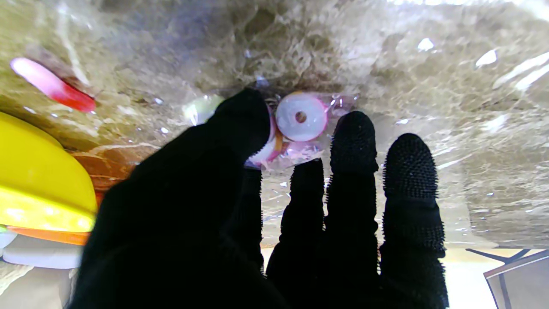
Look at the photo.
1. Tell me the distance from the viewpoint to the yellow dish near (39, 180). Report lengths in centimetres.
11.6
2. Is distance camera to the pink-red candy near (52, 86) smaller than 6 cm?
nope
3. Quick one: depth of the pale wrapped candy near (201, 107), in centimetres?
11.8
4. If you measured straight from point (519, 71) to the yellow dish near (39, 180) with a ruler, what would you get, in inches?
8.6
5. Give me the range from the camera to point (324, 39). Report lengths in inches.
3.2
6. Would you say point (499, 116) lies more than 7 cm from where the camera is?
yep
